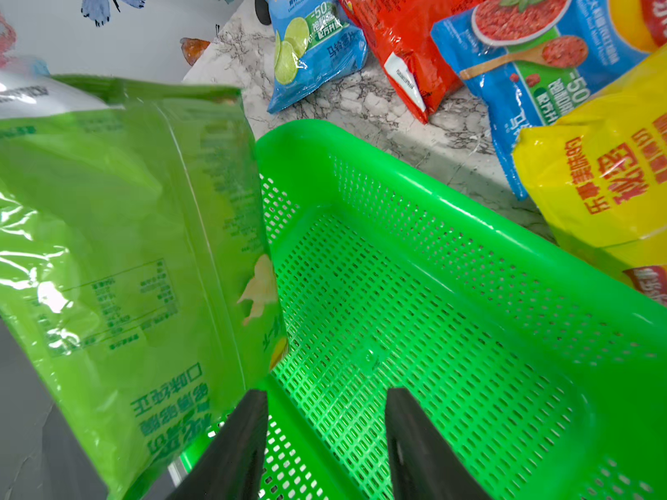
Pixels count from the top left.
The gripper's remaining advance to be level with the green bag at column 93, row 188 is 5.1 cm.
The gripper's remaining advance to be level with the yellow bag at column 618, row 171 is 10.6 cm.
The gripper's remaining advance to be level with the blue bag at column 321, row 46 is 33.2 cm.
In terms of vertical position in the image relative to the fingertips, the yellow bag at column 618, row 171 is further up.
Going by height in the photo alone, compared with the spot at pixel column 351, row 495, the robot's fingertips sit higher.
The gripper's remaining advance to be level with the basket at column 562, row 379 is 8.7 cm.
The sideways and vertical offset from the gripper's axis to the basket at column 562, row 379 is 18.3 cm right and 8.9 cm down.
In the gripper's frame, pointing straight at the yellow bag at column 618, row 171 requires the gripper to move up.
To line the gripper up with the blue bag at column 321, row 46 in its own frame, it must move 14.0 cm up.
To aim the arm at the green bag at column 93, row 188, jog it 9.5 cm left and 5.7 cm up.
